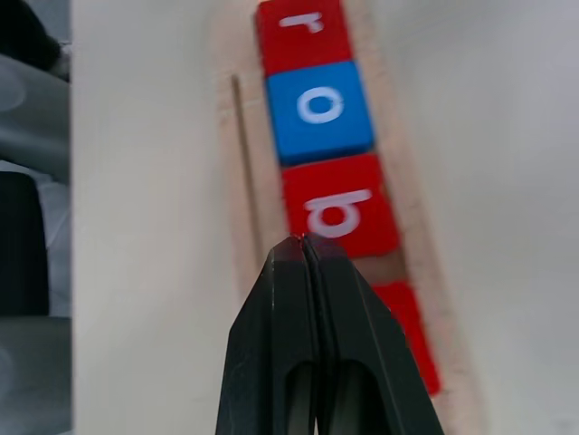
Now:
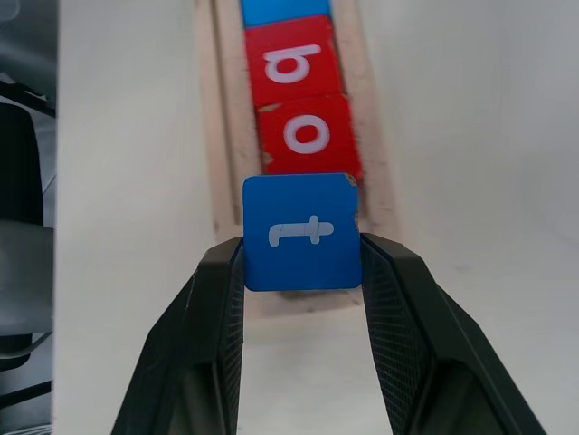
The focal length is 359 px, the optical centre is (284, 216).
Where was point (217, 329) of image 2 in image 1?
on the gripper
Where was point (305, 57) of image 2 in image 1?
[353, 203]
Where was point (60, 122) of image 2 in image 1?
[75, 262]
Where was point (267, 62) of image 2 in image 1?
[310, 210]
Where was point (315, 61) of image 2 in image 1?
[365, 207]
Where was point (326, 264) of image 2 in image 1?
out of view
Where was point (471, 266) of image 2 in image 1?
out of view
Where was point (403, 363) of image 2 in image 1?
on the gripper
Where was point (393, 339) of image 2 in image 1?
on the gripper
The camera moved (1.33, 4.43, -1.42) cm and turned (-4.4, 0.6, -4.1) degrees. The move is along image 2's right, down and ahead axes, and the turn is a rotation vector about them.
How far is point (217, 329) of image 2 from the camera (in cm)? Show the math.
In image 1: it moves with the camera, so can't triangulate
Depth by eye ≈ 6.2 cm
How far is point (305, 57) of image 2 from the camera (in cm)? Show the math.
In image 1: (353, 203)
Lens distortion: small
Corrected for the turn = (353, 203) rotated by (4.4, -0.6, 4.1) degrees = (351, 180)
Parallax in y = 180 − 57 = 123 px
Pixels from centre = 180 − 216 = -36 px
Depth = (focal length × move down − pixels from centre × move ahead) / parallax = (359 × 4.43 − (-36) × (-1.42)) / 123 = (1590.37 − 51.12) / 123 = 1539.25 / 123 = 12.5 cm
